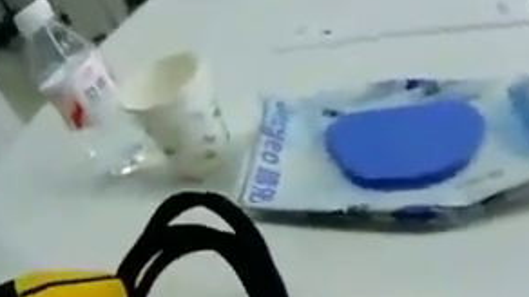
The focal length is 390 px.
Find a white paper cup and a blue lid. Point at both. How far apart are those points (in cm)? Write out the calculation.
White paper cup: at (185, 107), depth ≈ 25.3 cm
Blue lid: at (406, 145), depth ≈ 23.1 cm
Difference in the image plane ≈ 14.5 cm
Depth difference = 25.3 − 23.1 = 2.2 cm
Total distance = √(difference in the image plane² + depth difference²) = √(14.5² + 2.2²) = 14.7 cm
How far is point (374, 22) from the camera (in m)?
0.386
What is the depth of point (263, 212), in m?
0.252
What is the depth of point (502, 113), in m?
0.221
